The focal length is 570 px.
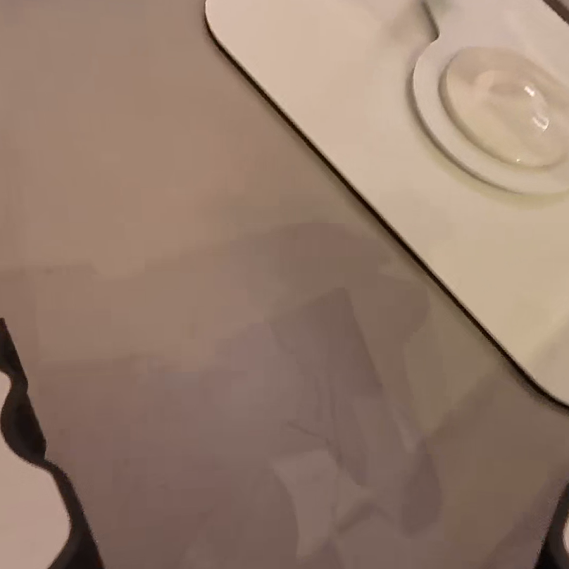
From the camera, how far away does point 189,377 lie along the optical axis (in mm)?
164

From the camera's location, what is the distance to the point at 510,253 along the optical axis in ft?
0.69

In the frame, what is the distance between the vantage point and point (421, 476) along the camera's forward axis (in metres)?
0.16

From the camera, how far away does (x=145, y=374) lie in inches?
6.36

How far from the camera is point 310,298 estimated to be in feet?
0.61

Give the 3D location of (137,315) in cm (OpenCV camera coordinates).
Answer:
(-4.3, 1.0, 16.9)

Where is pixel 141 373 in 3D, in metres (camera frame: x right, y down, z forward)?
(-0.040, 0.026, 0.162)

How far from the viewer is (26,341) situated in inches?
6.27

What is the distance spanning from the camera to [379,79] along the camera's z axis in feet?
0.78

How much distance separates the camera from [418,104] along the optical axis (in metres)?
0.23

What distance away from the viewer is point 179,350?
16.7 centimetres
